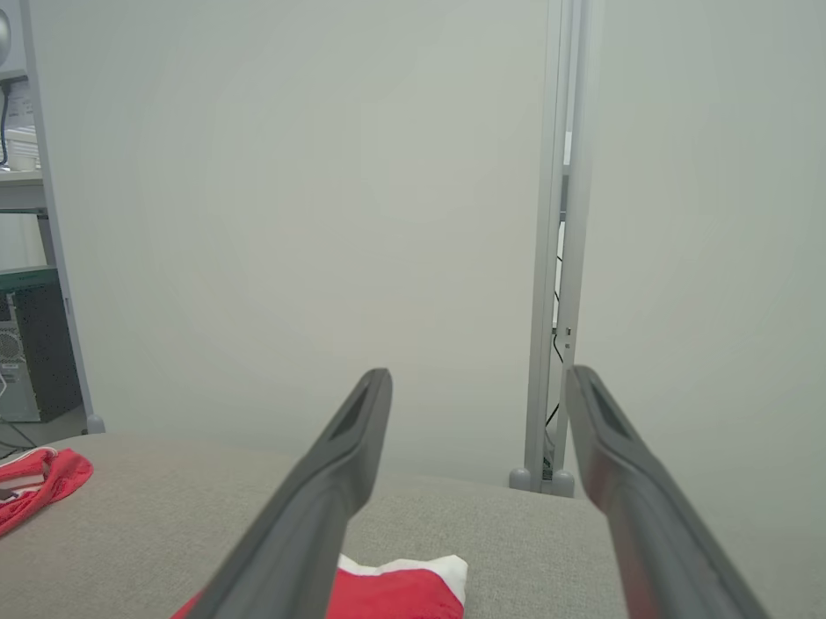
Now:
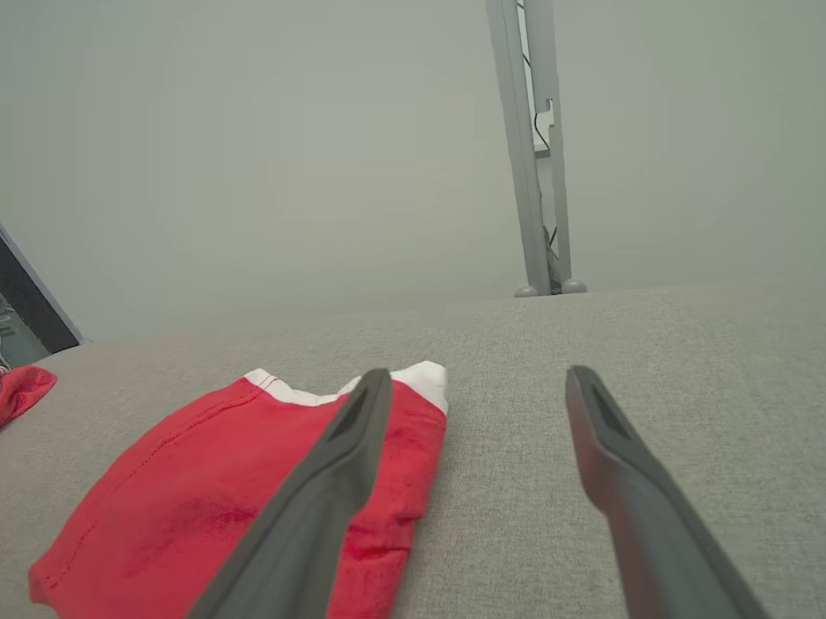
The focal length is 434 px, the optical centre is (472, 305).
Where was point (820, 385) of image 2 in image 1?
out of view
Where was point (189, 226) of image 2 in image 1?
[236, 341]
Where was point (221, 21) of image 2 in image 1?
[328, 201]
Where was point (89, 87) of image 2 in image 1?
[201, 215]
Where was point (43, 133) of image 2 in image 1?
[144, 236]
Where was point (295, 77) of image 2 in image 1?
[372, 253]
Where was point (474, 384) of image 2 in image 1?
[481, 578]
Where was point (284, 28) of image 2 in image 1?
[375, 218]
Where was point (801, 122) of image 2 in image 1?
[772, 381]
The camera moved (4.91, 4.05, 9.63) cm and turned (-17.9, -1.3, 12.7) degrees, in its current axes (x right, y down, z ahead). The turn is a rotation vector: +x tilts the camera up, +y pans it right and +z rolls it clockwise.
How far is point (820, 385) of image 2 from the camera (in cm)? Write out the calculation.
Match in image 1: out of view, so can't triangulate
Depth: about 23.4 cm
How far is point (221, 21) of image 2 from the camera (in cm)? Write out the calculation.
Match in image 1: (328, 201)
Lens distortion: too large to triangulate
Depth: about 56.3 cm
